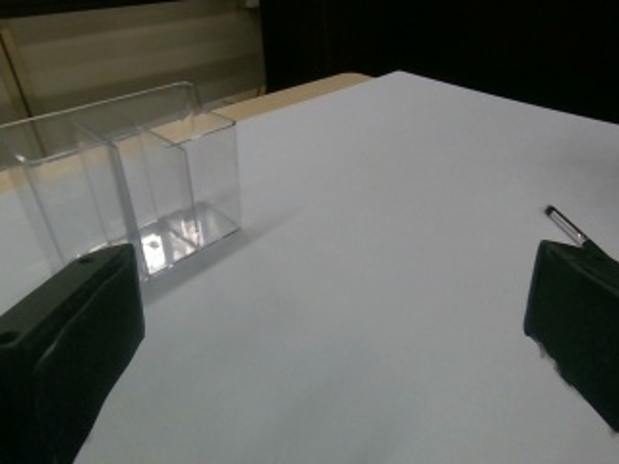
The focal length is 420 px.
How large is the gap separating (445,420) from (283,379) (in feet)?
0.266

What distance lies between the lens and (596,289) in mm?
76

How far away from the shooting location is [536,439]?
0.197 m

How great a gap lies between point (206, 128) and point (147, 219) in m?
0.081

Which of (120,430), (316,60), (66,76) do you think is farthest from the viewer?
(316,60)

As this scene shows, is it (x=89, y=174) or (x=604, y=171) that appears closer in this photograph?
(x=89, y=174)

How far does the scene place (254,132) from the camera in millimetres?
474

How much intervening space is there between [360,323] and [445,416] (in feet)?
0.222

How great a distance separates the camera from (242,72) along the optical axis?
6.080 feet

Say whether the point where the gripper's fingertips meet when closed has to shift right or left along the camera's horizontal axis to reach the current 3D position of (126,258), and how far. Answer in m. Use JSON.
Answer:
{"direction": "left", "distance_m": 0.043}

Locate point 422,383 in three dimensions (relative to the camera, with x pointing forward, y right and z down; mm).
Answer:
(219, 58, 79)

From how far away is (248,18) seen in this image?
1749 mm

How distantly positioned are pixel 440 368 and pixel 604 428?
0.251ft

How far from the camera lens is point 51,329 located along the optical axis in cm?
6.1

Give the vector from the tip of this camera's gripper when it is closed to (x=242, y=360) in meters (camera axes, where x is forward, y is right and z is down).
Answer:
(0.112, -0.042, 0.063)

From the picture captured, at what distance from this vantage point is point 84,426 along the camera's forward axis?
0.223 ft

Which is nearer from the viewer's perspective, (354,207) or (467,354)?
(467,354)

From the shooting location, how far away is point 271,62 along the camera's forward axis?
1.423 m

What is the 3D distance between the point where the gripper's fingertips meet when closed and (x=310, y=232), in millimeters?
209

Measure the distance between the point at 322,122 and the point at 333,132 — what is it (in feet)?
0.107

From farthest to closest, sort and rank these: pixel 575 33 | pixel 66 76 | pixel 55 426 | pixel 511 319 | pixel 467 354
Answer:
pixel 66 76, pixel 575 33, pixel 511 319, pixel 467 354, pixel 55 426

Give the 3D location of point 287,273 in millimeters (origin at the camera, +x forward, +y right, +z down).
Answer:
(284, -16, 28)

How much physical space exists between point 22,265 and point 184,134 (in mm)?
145

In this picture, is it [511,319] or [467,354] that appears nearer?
[467,354]

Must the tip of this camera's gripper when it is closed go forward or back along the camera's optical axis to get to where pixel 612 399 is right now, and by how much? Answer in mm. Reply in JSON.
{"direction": "back", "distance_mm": 39}

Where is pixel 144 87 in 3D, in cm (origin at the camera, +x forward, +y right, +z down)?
(152.1, -61.5, -53.6)

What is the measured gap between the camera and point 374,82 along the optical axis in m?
0.642
